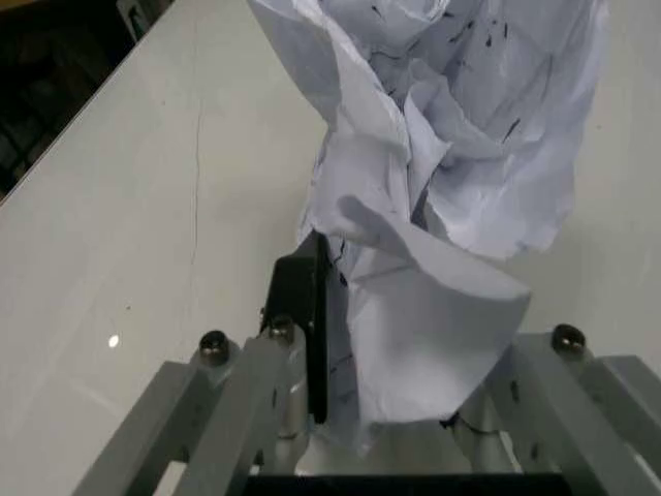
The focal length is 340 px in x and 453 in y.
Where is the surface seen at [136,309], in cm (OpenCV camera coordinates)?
(-8.7, 2.0, 15.2)

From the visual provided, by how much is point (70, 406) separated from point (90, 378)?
0.010 metres

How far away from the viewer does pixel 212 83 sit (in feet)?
0.741

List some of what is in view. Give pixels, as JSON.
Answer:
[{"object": "crumpled white paper", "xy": [434, 186]}]

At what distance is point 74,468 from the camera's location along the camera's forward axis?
12.4 centimetres

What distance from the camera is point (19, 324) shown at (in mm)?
167

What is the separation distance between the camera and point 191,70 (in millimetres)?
241

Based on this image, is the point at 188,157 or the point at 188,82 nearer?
the point at 188,157

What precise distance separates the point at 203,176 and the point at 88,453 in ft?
0.355

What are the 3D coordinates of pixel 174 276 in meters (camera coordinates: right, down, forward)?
(-0.072, 0.009, 0.156)

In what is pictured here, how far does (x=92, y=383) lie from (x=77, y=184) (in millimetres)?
120

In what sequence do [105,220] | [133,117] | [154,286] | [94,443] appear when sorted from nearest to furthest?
[94,443] < [154,286] < [105,220] < [133,117]

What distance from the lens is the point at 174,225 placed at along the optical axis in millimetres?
171

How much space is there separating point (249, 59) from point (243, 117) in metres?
0.048

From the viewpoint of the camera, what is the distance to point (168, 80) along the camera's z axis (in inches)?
9.59

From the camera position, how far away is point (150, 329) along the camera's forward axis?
0.145m

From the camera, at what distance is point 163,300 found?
5.93 inches

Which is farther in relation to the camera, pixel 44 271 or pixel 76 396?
pixel 44 271
